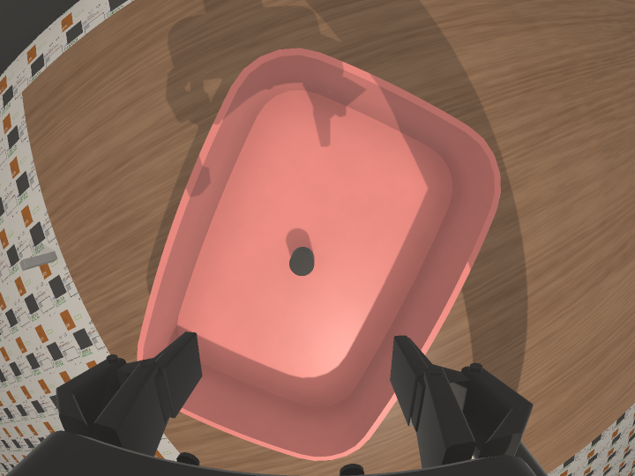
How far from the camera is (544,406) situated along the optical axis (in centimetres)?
33.1

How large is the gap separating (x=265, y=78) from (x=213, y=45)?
10.6 centimetres

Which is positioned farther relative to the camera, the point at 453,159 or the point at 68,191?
the point at 68,191

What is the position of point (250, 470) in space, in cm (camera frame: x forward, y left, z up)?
(33.5, 8.8, -30.8)

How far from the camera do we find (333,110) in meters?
0.278

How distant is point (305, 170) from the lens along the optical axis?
0.285m

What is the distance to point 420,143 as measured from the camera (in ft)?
0.927

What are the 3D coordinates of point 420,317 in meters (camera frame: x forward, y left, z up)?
(0.253, -0.087, -0.068)

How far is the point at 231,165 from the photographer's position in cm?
27.4

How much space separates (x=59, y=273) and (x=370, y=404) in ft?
5.366

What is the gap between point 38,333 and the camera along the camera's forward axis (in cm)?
125.1

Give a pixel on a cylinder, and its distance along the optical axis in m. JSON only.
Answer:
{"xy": [302, 261], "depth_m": 0.269}

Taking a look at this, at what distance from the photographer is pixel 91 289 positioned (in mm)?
301

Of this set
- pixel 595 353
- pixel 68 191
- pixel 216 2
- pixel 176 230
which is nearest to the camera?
pixel 176 230

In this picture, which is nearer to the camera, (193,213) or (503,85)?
(193,213)

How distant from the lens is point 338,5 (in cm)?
26.5

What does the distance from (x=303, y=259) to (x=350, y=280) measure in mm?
57

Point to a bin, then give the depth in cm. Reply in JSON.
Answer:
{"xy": [365, 229], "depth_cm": 29.3}

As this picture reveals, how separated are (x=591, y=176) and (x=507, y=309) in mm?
206
